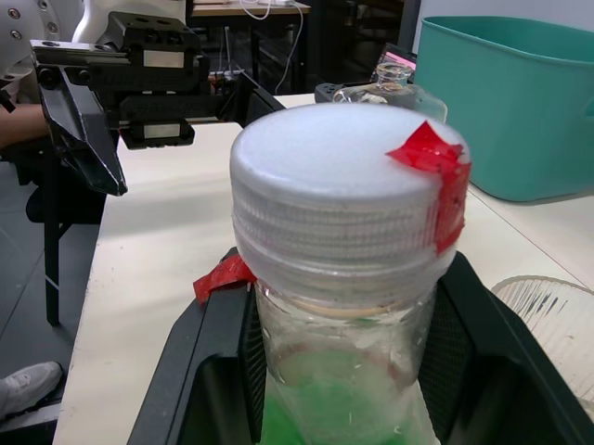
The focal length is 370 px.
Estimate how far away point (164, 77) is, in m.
0.159
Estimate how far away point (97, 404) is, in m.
0.210
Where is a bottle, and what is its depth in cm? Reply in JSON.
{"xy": [380, 260], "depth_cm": 5.3}
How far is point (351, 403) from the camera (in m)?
0.074
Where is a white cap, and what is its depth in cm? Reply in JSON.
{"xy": [314, 254], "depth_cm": 5.3}
